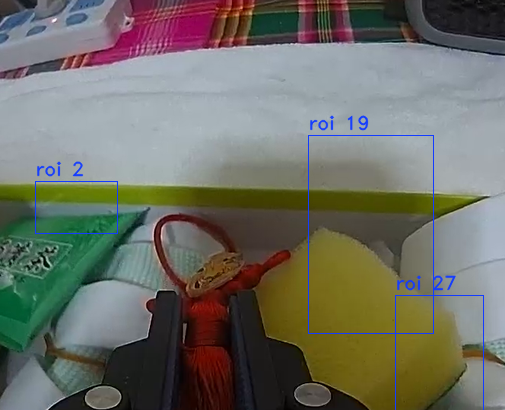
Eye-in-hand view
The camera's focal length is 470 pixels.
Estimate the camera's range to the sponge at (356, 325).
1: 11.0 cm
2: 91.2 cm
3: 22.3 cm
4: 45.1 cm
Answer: 1: 11.0 cm
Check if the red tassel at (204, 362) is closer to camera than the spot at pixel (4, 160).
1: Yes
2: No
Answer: 1: Yes
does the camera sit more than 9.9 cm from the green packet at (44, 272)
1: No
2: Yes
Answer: 2: Yes
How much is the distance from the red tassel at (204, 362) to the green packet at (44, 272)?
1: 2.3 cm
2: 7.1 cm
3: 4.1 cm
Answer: 2: 7.1 cm
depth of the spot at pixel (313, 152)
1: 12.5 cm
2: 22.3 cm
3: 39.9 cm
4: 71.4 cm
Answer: 2: 22.3 cm
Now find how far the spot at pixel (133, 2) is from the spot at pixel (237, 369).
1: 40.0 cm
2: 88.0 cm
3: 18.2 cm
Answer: 1: 40.0 cm
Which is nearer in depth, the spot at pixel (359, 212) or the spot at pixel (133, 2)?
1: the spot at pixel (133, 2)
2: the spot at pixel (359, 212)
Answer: 2: the spot at pixel (359, 212)
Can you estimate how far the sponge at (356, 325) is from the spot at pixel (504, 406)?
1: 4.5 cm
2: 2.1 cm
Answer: 1: 4.5 cm
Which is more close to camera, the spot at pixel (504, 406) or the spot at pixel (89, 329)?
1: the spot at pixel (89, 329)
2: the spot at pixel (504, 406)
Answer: 2: the spot at pixel (504, 406)
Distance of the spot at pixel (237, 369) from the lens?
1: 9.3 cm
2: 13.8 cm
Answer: 1: 9.3 cm
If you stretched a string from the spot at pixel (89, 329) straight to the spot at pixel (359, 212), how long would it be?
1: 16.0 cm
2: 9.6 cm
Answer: 2: 9.6 cm
